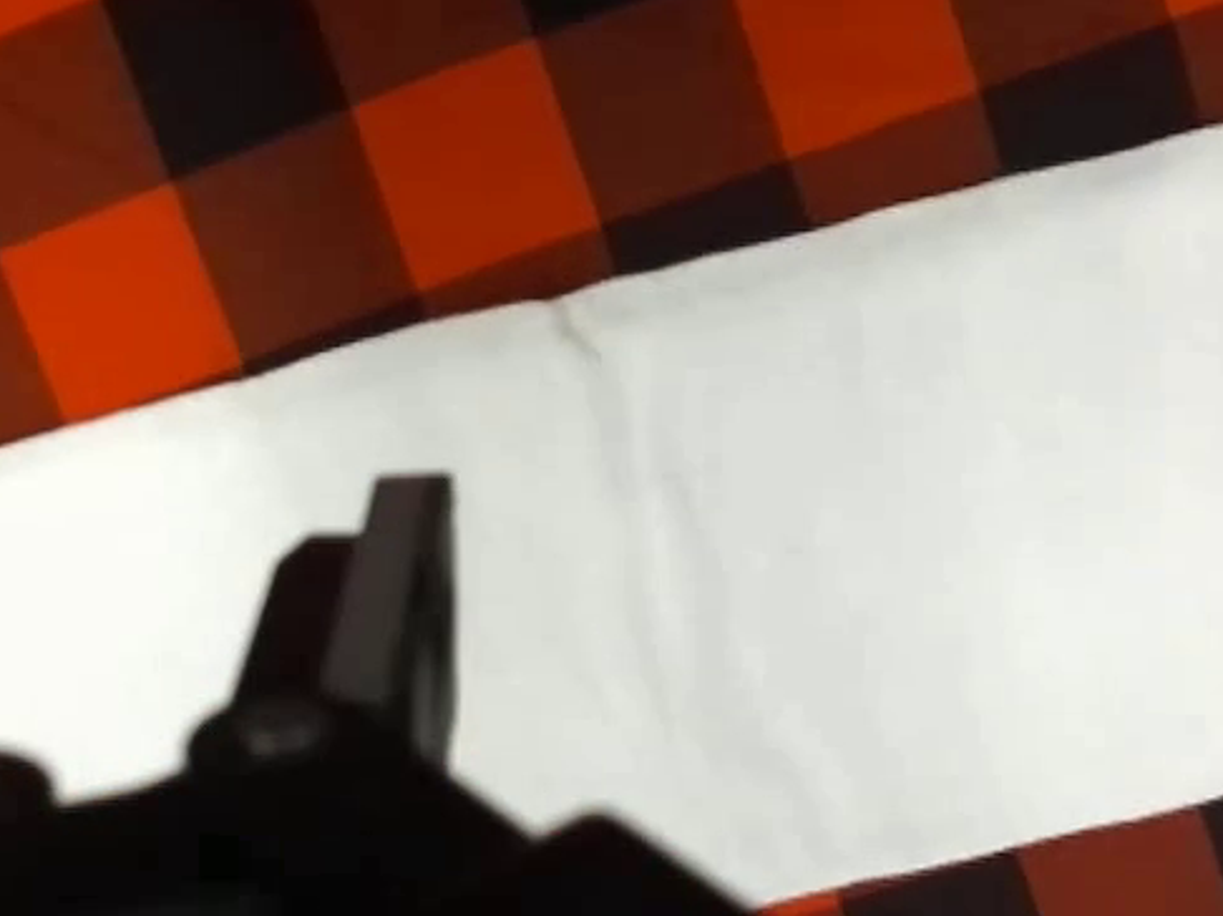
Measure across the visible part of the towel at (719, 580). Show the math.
Actual size ≈ 14.1 cm
Edge pixels: (645, 277), (795, 891)
Size in the image = sqrt((795 - 645)^2 + (891 - 277)^2) = 632 px
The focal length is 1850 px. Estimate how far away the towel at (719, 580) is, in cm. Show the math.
Depth = focal length * actual size / size in the image = 1850 * 14.1 / 632 = 41.3 cm
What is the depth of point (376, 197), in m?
0.38
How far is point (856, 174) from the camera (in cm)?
37.2
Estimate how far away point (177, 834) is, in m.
0.11
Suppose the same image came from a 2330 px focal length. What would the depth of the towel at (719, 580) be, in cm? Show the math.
Depth = focal length * actual size / size in the image = 2330 * 14.1 / 632 = 52.0 cm
